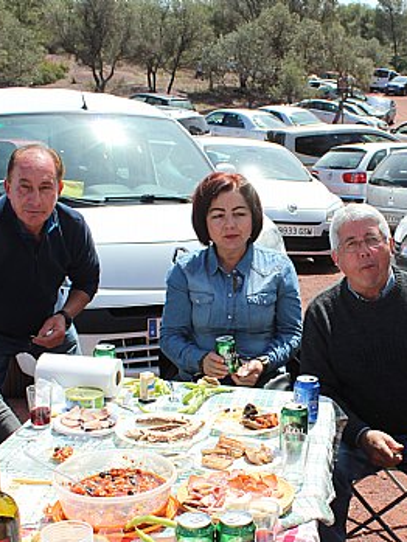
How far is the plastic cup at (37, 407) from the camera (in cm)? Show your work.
Edges: (39, 379), (38, 428)
Actual size ≈ 19.2 cm
Size in pixels = sqrt((39 - 38)^2 + (428 - 379)^2) = 49 px
Focal length ≈ 790 px
Distance from the camera = focal length * actual size / size in pixels = 790 * 19.2 / 49 = 309.6 cm
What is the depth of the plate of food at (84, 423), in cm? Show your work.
Edges: (51, 421), (117, 422)
Actual size ≈ 24.3 cm
Size in pixels = sqrt((117 - 51)^2 + (422 - 421)^2) = 66 px
Distance from the camera = focal length * actual size / size in pixels = 790 * 24.3 / 66 = 290.9 cm
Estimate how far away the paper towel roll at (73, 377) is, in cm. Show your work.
Edges: (35, 365), (121, 379)
Actual size ≈ 35.1 cm
Size in pixels = sqrt((121 - 35)^2 + (379 - 365)^2) = 87 px
Distance from the camera = focal length * actual size / size in pixels = 790 * 35.1 / 87 = 318.7 cm
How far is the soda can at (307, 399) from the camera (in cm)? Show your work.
Edges: (310, 375), (310, 424)
Actual size ≈ 18.9 cm
Size in pixels = 424 - 375 = 49 px
Distance from the camera = focal length * actual size / size in pixels = 790 * 18.9 / 49 = 304.7 cm
